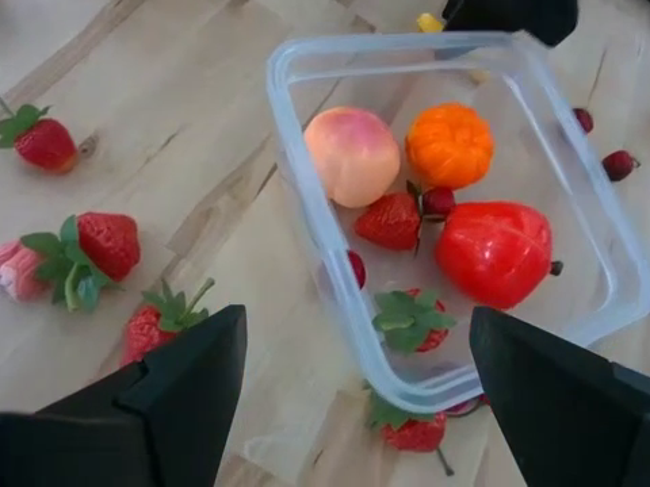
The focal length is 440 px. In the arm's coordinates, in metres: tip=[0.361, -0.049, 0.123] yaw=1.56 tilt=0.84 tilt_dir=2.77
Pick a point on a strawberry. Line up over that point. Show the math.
Strawberry: pixel (35, 134)
Spot straight below the gripper: (252, 381)
Gap right in the picture ≈ -0.111 m
Gap up in the picture ≈ 0.102 m
Picture right, in the arm's axes = (cos(yaw), sin(yaw)) = (cos(1.56), sin(1.56)) = (0.011, 1.000)
Picture up, in the arm's axes = (-sin(yaw), cos(yaw)) = (-1.000, 0.011)
Move = gap right × picture right + gap up × picture up = -0.111 × (0.011, 1.000) + 0.102 × (-1.000, 0.011) = (-0.103, -0.110) m
New position = tip + move = (0.361, -0.049) + (-0.103, -0.110) = (0.258, -0.159) m
Length of the move = √((-0.103)² + (-0.110)²) = 0.151 m
Already lined up (within 0.02 m)? 0.151 ≥ 0.02, so no
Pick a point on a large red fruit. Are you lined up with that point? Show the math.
Large red fruit: pixel (493, 250)
Spot straight below the gripper: (252, 381)
Gap right in the picture ≈ 0.107 m
Gap up in the picture ≈ 0.062 m
Picture right, in the arm's axes = (cos(yaw), sin(yaw)) = (cos(1.56), sin(1.56)) = (0.011, 1.000)
Picture up, in the arm's axes = (-sin(yaw), cos(yaw)) = (-1.000, 0.011)
Move = gap right × picture right + gap up × picture up = 0.107 × (0.011, 1.000) + 0.062 × (-1.000, 0.011) = (-0.061, 0.108) m
New position = tip + move = (0.361, -0.049) + (-0.061, 0.108) = (0.300, 0.059) m
Length of the move = √((-0.061)² + 0.108²) = 0.124 m
Lined up (within 0.02 m)? 0.124 ≥ 0.02, so no
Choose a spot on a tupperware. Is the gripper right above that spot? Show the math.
Tupperware: pixel (429, 62)
Spot straight below the gripper: (252, 381)
Gap right in the picture ≈ 0.071 m
Gap up in the picture ≈ 0.162 m
Picture right, in the arm's axes = (cos(yaw), sin(yaw)) = (cos(1.56), sin(1.56)) = (0.011, 1.000)
Picture up, in the arm's axes = (-sin(yaw), cos(yaw)) = (-1.000, 0.011)
Move = gap right × picture right + gap up × picture up = 0.071 × (0.011, 1.000) + 0.162 × (-1.000, 0.011) = (-0.161, 0.073) m
New position = tip + move = (0.361, -0.049) + (-0.161, 0.073) = (0.200, 0.024) m
Length of the move = √((-0.161)² + 0.073²) = 0.177 m
Lined up (within 0.02 m)? 0.177 ≥ 0.02, so no
